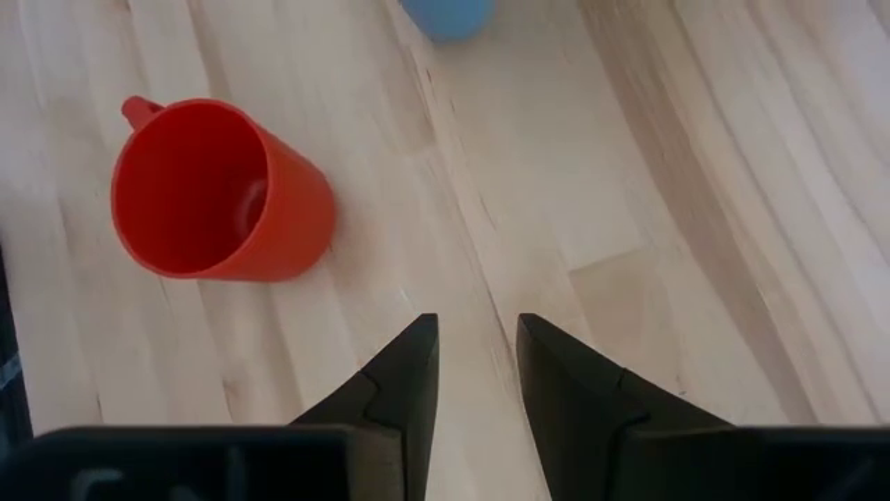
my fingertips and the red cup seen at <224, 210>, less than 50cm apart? yes
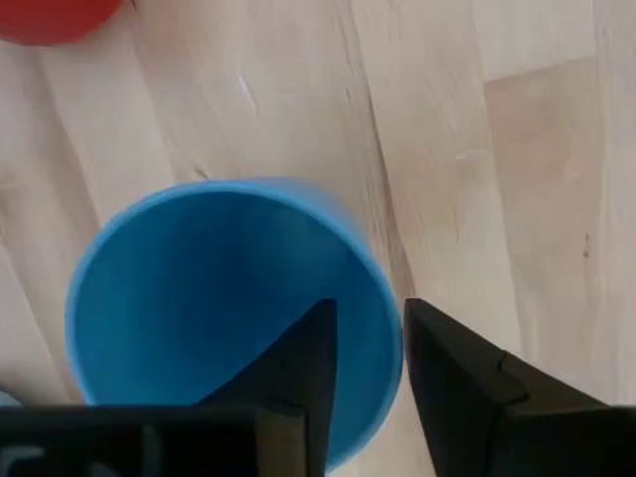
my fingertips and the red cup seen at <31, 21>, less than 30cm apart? yes
